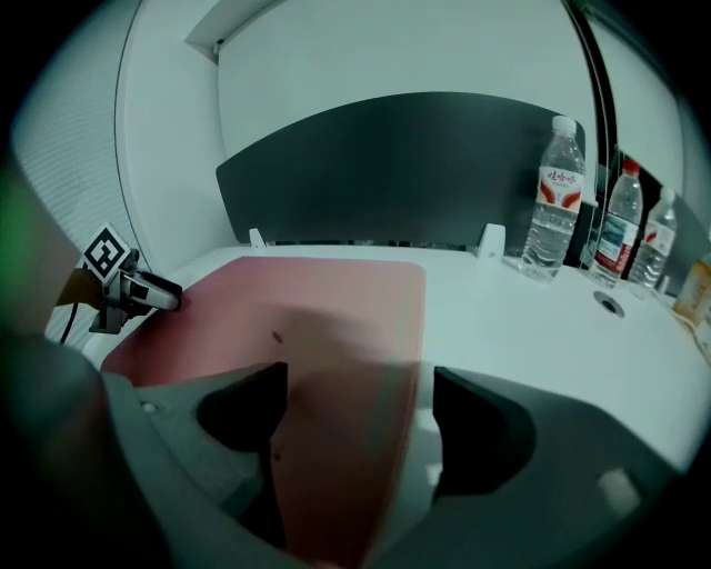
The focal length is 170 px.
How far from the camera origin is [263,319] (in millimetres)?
174

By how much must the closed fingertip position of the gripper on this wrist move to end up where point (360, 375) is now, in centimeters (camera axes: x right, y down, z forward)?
(1.0, 1.2, 0.6)

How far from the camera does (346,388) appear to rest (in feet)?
0.344

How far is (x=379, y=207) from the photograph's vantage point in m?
0.275

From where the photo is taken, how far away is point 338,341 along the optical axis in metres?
0.141

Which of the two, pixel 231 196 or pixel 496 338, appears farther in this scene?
pixel 231 196

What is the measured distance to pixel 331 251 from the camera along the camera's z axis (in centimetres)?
33.3

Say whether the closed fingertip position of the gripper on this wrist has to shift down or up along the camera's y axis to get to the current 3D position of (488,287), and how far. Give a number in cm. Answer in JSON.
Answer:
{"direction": "up", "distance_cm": 5.1}

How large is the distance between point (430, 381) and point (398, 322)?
0.198ft

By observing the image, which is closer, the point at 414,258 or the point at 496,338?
the point at 496,338

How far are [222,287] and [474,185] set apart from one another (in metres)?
0.450

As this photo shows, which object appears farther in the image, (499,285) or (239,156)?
(239,156)

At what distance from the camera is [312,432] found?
0.279ft

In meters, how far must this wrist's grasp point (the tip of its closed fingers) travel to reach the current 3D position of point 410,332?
0.065

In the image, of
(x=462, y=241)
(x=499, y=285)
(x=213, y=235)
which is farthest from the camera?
(x=213, y=235)

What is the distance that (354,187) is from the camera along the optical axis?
267 millimetres

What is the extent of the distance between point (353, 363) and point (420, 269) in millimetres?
168

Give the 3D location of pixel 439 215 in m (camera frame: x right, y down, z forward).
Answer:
(0.136, -0.116, 0.247)

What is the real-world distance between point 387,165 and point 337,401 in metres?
0.304

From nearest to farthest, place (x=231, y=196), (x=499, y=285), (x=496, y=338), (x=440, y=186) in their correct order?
(x=496, y=338), (x=499, y=285), (x=440, y=186), (x=231, y=196)

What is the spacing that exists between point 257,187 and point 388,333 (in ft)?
1.378

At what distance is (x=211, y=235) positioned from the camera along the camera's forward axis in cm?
55.6

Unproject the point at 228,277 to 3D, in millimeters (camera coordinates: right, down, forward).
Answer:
(-259, -16, 290)

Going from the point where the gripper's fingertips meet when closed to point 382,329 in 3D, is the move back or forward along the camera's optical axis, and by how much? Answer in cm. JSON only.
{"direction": "forward", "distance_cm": 4.1}

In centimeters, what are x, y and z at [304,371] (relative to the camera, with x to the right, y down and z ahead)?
(-4.0, 6.7, 11.8)

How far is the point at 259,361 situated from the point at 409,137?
0.340 meters

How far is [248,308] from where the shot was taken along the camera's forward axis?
194mm
